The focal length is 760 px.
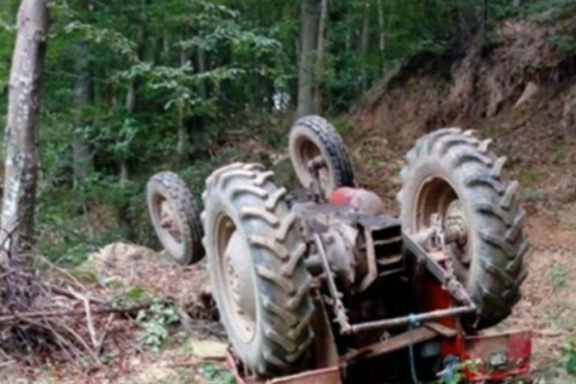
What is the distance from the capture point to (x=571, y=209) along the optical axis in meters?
9.55

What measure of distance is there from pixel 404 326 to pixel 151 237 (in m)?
7.63

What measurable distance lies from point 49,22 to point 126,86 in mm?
4014

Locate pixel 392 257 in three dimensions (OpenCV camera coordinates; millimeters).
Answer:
(629, 390, 4553)

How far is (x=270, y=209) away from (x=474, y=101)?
9363 millimetres

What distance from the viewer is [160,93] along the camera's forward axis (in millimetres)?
12170

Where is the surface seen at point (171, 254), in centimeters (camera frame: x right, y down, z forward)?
(-122, 65, 797)

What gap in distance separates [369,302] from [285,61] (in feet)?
27.0

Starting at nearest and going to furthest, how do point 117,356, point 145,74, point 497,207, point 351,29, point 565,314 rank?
point 497,207 → point 117,356 → point 565,314 → point 145,74 → point 351,29

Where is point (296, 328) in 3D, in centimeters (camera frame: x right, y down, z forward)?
(4, 72, 400)

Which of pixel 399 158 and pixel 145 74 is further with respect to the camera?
pixel 399 158

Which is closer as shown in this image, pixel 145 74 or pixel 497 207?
pixel 497 207

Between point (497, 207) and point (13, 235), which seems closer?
point (497, 207)

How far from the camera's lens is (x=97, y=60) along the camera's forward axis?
12.3m

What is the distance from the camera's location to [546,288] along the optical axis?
756cm

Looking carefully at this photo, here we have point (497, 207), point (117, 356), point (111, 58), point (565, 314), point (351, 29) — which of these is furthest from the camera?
point (351, 29)

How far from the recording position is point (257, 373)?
4336 millimetres

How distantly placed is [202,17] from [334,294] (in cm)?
685

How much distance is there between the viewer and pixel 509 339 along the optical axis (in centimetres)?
441

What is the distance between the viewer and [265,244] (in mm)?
3962

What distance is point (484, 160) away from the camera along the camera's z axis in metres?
4.55

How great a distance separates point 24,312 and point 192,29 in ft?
23.4

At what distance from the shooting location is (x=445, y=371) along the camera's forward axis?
14.0 ft
